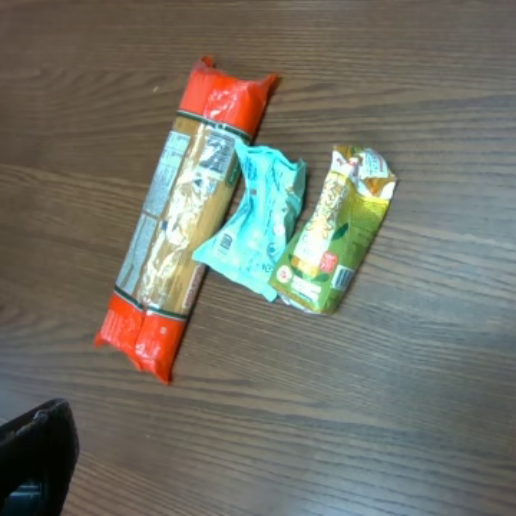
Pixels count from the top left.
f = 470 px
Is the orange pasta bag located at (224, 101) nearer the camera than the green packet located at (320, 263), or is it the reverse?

The green packet, it seems.

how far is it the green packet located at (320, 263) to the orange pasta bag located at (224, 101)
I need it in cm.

roughly 18 centimetres

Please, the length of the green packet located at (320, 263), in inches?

I make the green packet located at (320, 263) about 5 inches.

